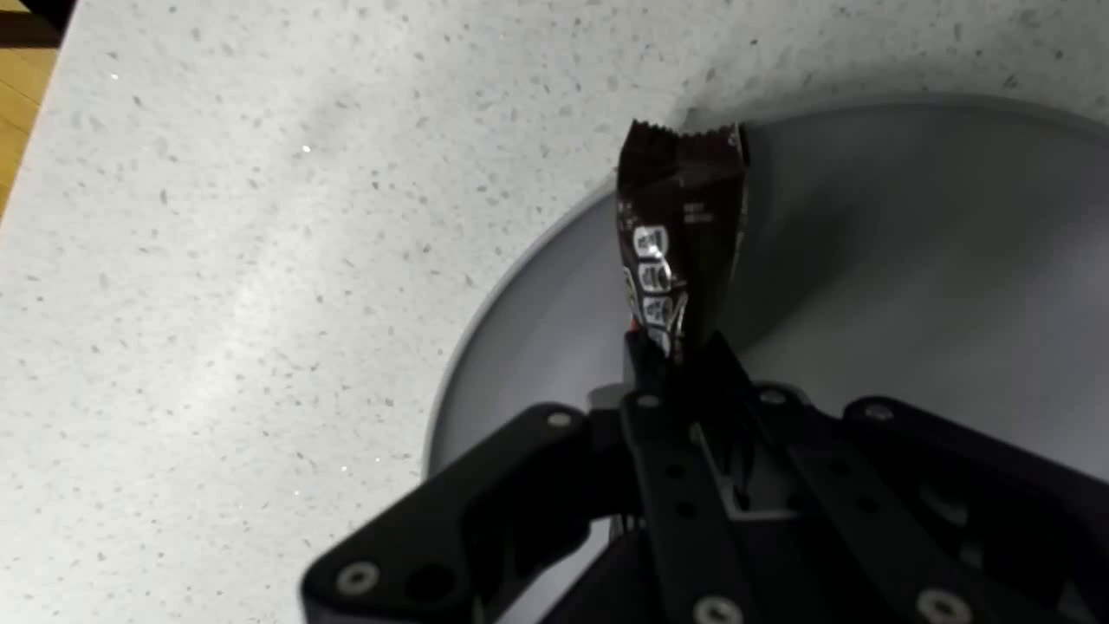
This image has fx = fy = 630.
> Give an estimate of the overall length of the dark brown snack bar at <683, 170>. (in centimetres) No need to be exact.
5 cm
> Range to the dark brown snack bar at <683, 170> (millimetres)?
140 mm
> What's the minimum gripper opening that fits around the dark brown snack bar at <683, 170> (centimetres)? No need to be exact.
3 cm
